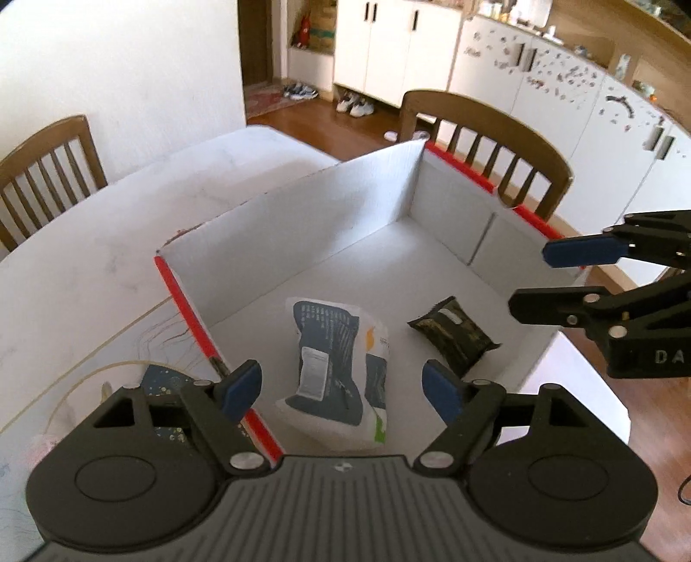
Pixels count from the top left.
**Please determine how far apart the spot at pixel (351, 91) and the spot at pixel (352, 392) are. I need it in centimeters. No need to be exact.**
Around 259 centimeters

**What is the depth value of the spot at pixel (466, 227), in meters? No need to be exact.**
Around 0.32 meters

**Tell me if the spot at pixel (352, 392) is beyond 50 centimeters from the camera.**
No

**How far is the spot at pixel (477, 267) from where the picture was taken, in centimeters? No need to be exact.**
Around 34 centimeters

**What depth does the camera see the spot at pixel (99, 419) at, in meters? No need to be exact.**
Around 0.06 meters

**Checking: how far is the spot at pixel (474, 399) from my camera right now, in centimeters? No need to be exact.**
Around 8 centimeters

